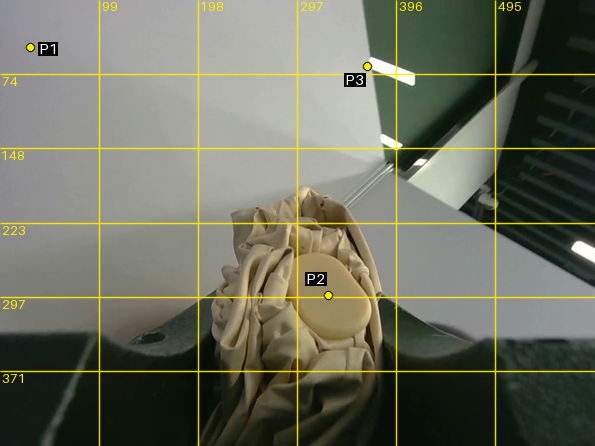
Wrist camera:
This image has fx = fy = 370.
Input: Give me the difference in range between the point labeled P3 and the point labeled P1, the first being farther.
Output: The point labeled P3 is farther by 41.8 cm.
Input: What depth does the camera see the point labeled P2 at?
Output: About 8.8 cm.
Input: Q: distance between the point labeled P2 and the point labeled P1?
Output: Approximately 55.9 cm.
